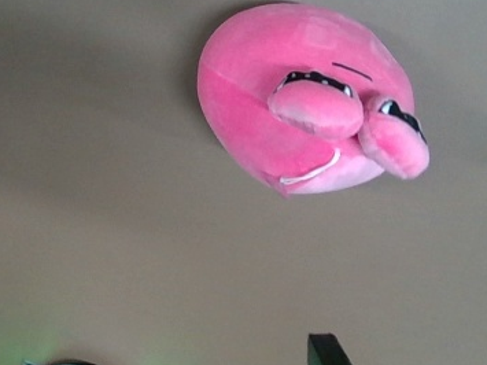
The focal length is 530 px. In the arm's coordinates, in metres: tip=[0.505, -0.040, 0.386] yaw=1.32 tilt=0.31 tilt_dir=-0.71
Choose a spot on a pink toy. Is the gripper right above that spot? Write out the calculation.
Pink toy: pixel (307, 100)
Where the gripper would land: (218, 91)
Error right in the picture ≈ 0.061 m
Error up in the picture ≈ 0.022 m
Picture right, in the arm's axes = (cos(yaw), sin(yaw)) = (cos(1.32), sin(1.32)) = (0.248, 0.969)
Picture up, in the arm's axes = (-sin(yaw), cos(yaw)) = (-0.969, 0.248)
Move = error right · picture right + error up · picture up = 0.061 · (0.248, 0.969) + 0.022 · (-0.969, 0.248) = (-0.006, 0.065) m
Goal = tip + move = (0.505, -0.040) + (-0.006, 0.065) = (0.499, 0.025) m
Length of the move = √((-0.006)² + 0.065²) = 0.065 m
Lined up (within 0.02 m)? 0.065 ≥ 0.02, so no
